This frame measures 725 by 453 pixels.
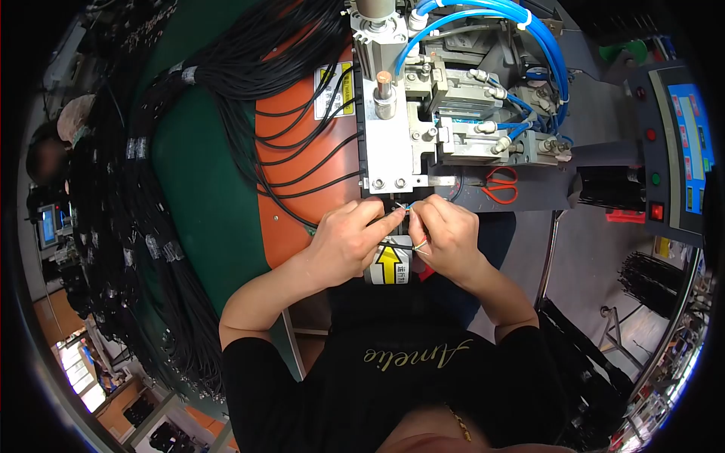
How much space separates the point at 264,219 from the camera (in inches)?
12.37

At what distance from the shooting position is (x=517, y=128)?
219 mm

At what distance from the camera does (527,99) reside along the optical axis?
220 millimetres

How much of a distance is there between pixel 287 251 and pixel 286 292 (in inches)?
3.02

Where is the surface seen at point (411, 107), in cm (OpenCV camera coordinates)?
(5.0, -13.0, 23.3)

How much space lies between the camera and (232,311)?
274mm

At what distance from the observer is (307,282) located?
0.253m

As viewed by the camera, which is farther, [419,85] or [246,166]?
[246,166]

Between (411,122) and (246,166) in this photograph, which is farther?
(246,166)

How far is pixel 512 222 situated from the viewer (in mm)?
564

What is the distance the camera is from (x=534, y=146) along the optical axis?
0.760ft

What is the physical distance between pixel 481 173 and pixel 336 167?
0.273m

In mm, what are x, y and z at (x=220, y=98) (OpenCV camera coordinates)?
(-239, -206, 283)

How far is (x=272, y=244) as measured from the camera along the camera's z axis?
0.317 m

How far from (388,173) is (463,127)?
0.378 ft

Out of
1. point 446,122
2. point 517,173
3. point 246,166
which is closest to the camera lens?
point 446,122

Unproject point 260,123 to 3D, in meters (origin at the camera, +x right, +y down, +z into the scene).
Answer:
(-0.154, -0.145, 0.289)

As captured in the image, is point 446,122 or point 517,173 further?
point 517,173

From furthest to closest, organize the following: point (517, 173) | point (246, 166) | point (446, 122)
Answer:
point (517, 173)
point (246, 166)
point (446, 122)

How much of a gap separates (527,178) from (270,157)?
1.516 feet

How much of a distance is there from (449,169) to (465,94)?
0.183 metres

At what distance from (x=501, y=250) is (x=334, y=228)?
0.510 metres

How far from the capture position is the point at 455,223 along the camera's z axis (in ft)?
0.792
